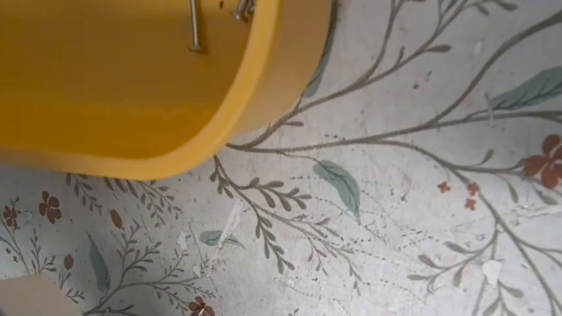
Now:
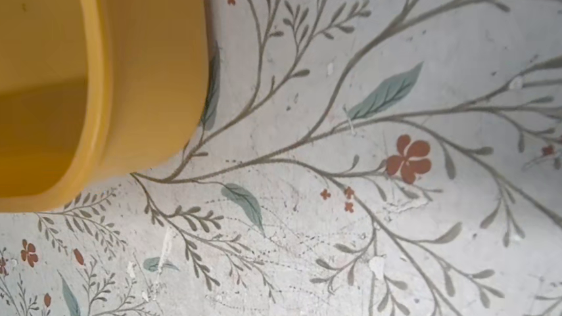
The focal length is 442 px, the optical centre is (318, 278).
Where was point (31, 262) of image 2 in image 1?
[52, 218]
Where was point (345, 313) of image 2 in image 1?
[443, 314]
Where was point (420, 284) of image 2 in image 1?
[539, 294]
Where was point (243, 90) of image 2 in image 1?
[361, 58]
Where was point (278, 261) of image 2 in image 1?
[371, 251]
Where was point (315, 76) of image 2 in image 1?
[456, 54]
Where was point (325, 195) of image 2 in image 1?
[444, 188]
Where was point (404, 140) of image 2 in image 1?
[553, 140]
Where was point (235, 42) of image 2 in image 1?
[361, 0]
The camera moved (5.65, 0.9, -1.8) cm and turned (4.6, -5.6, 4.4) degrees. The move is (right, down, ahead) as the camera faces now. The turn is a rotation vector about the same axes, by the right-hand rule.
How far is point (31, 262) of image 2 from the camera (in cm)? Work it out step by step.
Same point in image 1: (52, 218)
Lens distortion: small
Corrected for the turn = (52, 218) rotated by (-4.6, 5.6, -4.4) degrees = (107, 274)
Parallax in x = 107 − 31 = 76 px
Pixels from centre = 107 − 318 = -211 px
Depth = (focal length × move right − pixels from centre × move ahead) ÷ parallax = (442 × 5.65 − (-211) × (-1.8)) ÷ 76 = (2497.3 − 379.8) ÷ 76 = 2117.5 ÷ 76 = 27.9 cm
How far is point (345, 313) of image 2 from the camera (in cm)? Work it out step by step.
Same point in image 1: (443, 314)
Lens distortion: small
Corrected for the turn = (443, 314) rotated by (-4.6, 5.6, -4.4) degrees = (496, 340)
Parallax in x = 496 − 345 = 151 px
Pixels from centre = 496 − 318 = 178 px
Depth = (focal length × move right − pixels from centre × move ahead) ÷ parallax = (442 × 5.65 − 178 × (-1.8)) ÷ 151 = (2497.3 − (-320.4)) ÷ 151 = 2817.7 ÷ 151 = 18.7 cm
